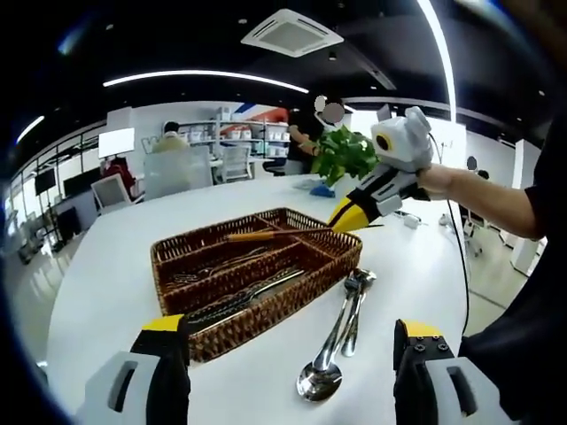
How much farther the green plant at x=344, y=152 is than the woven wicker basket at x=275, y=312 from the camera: 46 centimeters.
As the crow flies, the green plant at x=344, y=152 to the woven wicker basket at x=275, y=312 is 65 centimeters.
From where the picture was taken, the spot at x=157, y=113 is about 283 centimeters away.
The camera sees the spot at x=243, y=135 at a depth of 408 centimeters.
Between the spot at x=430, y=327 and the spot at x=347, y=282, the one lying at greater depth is the spot at x=347, y=282.
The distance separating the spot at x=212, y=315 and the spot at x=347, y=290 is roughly 21 centimeters.
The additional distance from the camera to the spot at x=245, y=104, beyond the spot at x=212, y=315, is 376 centimeters.
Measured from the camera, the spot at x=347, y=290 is 29 centimeters away.
